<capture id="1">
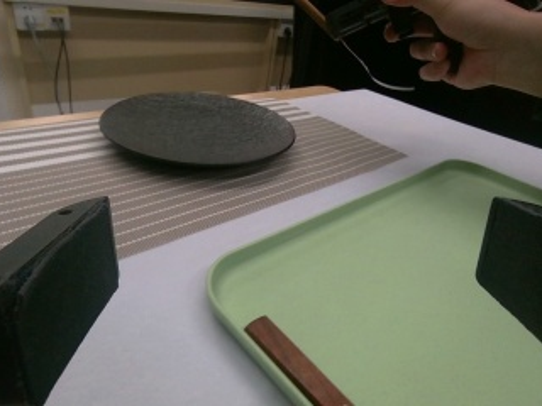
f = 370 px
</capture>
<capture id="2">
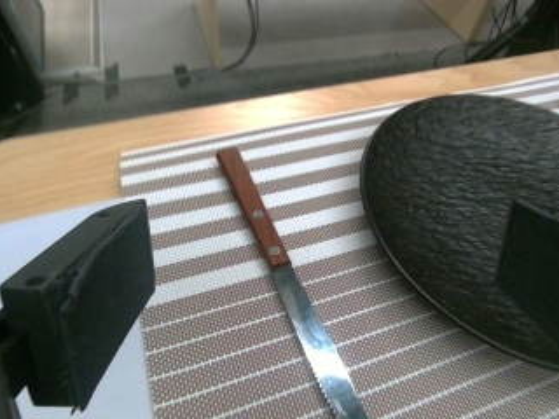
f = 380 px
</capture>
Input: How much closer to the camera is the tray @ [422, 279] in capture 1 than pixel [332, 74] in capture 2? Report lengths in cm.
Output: 131.8 cm
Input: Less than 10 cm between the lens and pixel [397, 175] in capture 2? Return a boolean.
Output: false
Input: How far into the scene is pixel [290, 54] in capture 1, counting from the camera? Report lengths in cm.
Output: about 200.6 cm
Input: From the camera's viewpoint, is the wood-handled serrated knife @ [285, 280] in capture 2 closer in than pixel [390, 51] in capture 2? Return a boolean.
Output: true
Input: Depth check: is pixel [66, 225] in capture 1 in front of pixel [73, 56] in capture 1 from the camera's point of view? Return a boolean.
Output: true
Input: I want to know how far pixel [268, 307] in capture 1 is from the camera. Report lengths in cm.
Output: about 21.9 cm
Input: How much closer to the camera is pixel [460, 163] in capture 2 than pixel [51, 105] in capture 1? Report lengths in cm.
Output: 113.7 cm
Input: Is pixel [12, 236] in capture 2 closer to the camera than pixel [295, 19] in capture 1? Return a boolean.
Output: true
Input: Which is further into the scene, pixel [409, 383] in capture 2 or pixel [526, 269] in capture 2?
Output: pixel [409, 383] in capture 2
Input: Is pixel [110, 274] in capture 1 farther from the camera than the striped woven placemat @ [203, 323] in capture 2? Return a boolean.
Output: false
